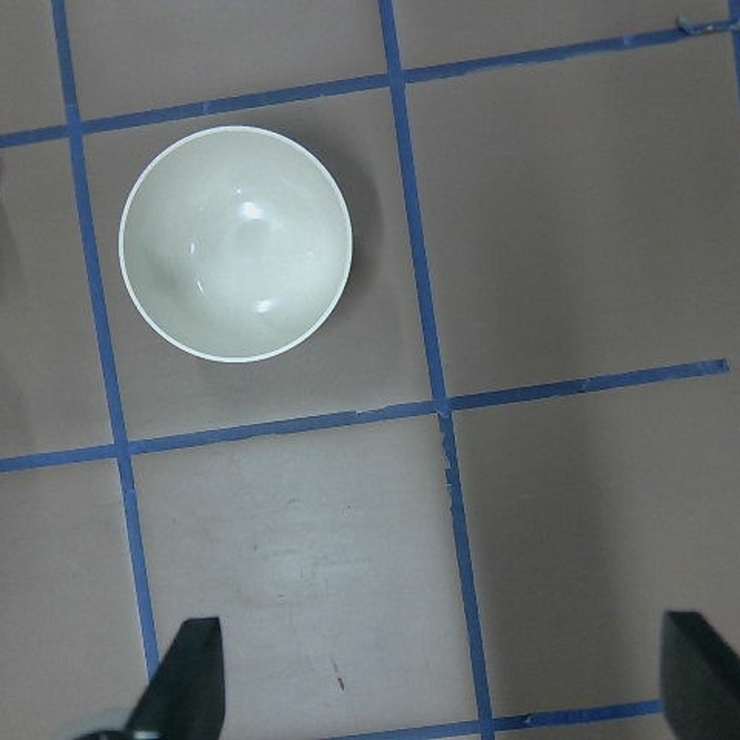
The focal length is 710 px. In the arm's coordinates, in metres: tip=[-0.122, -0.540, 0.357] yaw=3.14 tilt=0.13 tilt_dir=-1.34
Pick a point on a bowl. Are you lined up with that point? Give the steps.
Bowl: at (235, 222)
Spot straight below the gripper: (419, 459)
Error right in the picture ~ -0.129 m
Error up in the picture ~ 0.175 m
Picture right, in the arm's axes = (cos(yaw), sin(yaw)) = (cos(3.14), sin(3.14)) = (-1.000, 0.002)
Picture up, in the arm's axes = (-sin(yaw), cos(yaw)) = (-0.002, -1.000)
Move = error right * picture right + error up * picture up = -0.129 * (-1.000, 0.002) + 0.175 * (-0.002, -1.000) = (0.129, -0.175) m
Goal = tip + move = (-0.122, -0.540) + (0.129, -0.175) = (0.007, -0.715) m
Distance to move = sqrt(0.129**2 + (-0.175)**2) = 0.217 m
Lined up (within 0.02 m)? 0.217 >= 0.02, so no
